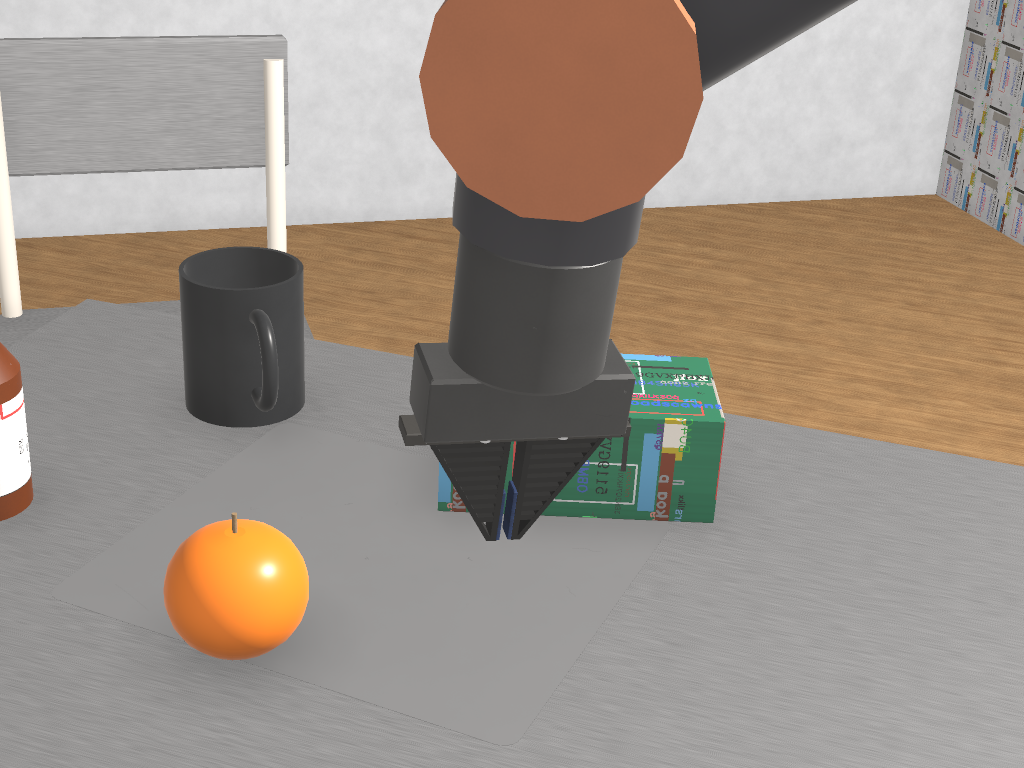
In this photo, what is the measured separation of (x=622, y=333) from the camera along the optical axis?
10.958 feet

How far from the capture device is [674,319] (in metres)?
3.430

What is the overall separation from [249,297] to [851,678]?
424 mm

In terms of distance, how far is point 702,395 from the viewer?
2.845 ft

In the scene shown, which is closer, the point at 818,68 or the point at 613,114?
the point at 613,114

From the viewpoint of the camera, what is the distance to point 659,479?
0.854m

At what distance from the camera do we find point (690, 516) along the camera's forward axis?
0.864 meters

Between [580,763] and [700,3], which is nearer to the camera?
[700,3]

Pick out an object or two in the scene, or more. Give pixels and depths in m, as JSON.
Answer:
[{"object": "mug", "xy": [243, 335], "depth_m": 0.921}]

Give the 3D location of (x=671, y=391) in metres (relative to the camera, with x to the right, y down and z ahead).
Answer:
(0.094, 0.004, 0.870)

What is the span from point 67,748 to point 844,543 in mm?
441

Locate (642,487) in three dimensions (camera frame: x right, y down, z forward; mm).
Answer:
(76, 60, 856)

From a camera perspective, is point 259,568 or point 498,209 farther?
point 259,568

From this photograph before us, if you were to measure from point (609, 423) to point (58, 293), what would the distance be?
298.1cm

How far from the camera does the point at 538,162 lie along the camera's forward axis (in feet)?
1.689

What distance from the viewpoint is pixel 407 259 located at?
3702mm

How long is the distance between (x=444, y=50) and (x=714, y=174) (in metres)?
3.758

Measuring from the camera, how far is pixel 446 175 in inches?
155.70
